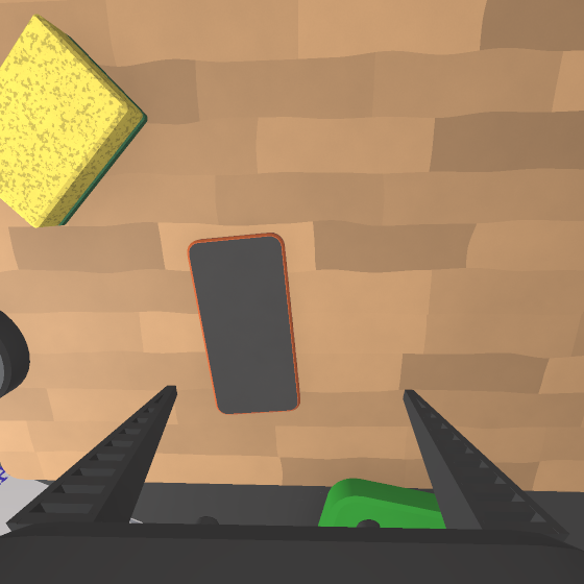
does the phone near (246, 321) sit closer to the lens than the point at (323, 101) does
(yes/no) No.
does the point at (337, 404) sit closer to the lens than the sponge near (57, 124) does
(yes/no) No.
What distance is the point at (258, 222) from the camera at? 22.0 centimeters.
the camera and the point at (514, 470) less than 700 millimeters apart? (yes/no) Yes.
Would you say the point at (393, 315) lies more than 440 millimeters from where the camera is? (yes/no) No.
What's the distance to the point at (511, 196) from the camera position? 20.9 centimeters.
